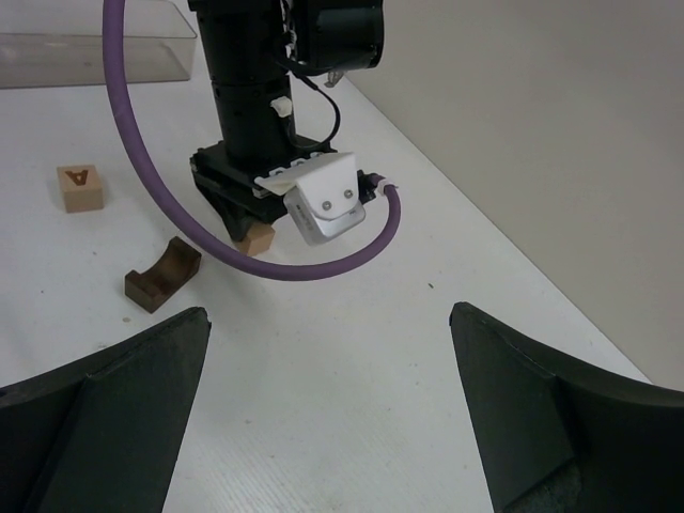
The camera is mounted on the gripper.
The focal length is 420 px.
Putting the lettered block at (79, 181) into the spot the tan block at (258, 241) currently occupies means moving it which way in the image, left or right? -> right
If a tool sits on the left side of the tan block at (258, 241) in the camera's view and pushes it sideways, will the tan block at (258, 241) move away from the gripper? -> no
